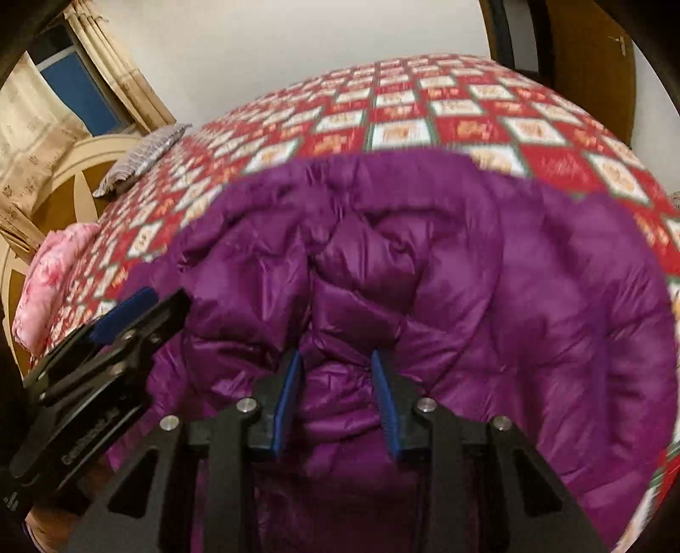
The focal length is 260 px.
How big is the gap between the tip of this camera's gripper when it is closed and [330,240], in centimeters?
6.2

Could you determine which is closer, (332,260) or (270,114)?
(332,260)

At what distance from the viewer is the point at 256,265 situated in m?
0.127

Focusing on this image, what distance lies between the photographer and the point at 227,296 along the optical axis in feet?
0.359

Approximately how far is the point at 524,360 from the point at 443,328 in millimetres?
44

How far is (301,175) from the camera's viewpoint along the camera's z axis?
185 mm

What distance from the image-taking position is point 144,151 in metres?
0.965

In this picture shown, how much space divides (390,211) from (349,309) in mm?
61

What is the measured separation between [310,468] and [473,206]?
0.157 meters

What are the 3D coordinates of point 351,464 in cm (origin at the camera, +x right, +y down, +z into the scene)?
(0.9, 7.9, 9.9)

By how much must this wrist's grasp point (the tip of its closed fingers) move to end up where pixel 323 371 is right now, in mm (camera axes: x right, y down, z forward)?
(-5, 1, -13)

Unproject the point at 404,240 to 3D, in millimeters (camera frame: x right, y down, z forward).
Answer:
(34, -23, 119)

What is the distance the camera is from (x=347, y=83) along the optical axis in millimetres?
578

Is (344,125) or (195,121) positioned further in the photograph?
(195,121)

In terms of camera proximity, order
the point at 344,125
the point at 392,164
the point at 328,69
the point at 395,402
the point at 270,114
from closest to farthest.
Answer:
the point at 395,402, the point at 392,164, the point at 344,125, the point at 270,114, the point at 328,69

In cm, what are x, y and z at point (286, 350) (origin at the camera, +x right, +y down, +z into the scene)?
(-2.0, 2.6, 10.9)

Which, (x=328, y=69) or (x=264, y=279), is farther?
(x=328, y=69)

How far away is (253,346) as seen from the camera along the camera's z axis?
0.370 feet

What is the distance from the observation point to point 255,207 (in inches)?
6.60

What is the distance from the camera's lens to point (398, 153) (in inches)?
6.75

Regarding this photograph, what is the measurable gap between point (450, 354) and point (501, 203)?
0.415ft

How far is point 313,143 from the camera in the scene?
338 mm

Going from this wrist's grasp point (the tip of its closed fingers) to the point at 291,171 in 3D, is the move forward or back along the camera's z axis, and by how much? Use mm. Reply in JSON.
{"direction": "forward", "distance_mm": 60}

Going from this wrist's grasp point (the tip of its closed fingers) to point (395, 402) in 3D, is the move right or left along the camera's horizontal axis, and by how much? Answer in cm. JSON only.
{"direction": "right", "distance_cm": 1.9}

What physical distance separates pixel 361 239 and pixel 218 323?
0.254ft

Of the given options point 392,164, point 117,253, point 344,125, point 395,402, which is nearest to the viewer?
point 395,402
